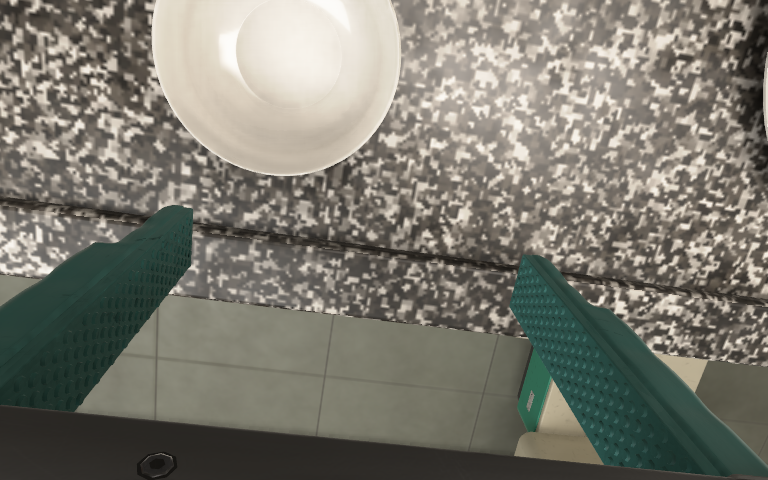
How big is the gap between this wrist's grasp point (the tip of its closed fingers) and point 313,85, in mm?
138

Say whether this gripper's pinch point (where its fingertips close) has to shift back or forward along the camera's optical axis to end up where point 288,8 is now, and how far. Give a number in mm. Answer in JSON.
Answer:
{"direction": "forward", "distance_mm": 80}

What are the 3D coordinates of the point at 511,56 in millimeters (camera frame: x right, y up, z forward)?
(75, 108, 308)

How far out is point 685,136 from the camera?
0.329 metres

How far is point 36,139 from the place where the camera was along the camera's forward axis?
311 millimetres

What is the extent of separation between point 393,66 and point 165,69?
11.3cm

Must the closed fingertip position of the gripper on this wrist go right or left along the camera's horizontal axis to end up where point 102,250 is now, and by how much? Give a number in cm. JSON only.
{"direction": "left", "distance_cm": 7.0}

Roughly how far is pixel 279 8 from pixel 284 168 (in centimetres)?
9.0

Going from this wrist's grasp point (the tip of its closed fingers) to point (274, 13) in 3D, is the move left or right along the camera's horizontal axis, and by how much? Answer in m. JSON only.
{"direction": "left", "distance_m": 0.050}

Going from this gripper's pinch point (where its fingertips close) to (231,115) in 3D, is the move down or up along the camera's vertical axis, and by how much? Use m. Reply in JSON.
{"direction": "up", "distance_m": 0.078}

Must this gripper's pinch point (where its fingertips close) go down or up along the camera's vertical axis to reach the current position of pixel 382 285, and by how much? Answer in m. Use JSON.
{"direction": "down", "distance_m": 0.022}

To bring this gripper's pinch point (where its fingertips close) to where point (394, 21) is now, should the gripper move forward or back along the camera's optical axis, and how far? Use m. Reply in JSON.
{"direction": "forward", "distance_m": 0.044}

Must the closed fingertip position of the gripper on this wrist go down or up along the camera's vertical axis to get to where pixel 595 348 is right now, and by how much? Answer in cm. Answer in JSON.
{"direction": "down", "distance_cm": 2.2}

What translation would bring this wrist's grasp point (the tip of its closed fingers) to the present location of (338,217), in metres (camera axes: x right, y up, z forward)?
(-0.019, 0.022, 0.128)

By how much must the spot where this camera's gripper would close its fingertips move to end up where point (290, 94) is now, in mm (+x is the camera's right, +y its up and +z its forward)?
(-44, 92, 95)

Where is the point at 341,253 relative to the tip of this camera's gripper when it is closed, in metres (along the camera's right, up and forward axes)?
(-0.017, -0.001, 0.125)

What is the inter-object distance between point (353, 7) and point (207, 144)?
0.352ft

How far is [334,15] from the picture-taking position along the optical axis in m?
0.288

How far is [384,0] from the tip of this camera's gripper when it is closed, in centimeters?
13.1

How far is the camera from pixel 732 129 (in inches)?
12.94
